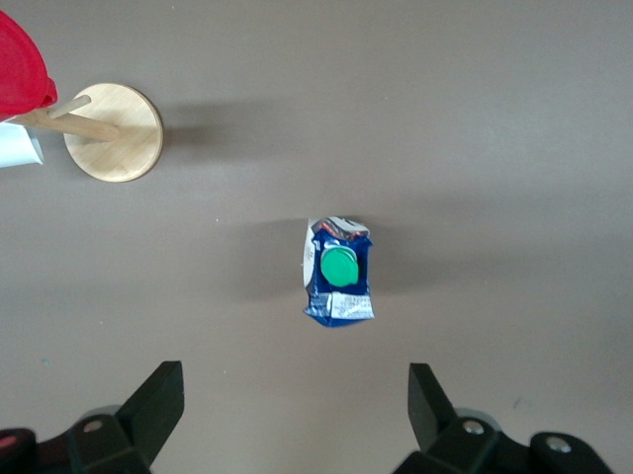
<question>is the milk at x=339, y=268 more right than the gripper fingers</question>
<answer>Yes</answer>
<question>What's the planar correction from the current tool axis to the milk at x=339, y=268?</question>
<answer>Right by 2.7 cm and up by 2.5 cm</answer>
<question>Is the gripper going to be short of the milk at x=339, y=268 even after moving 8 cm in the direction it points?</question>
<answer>Yes</answer>
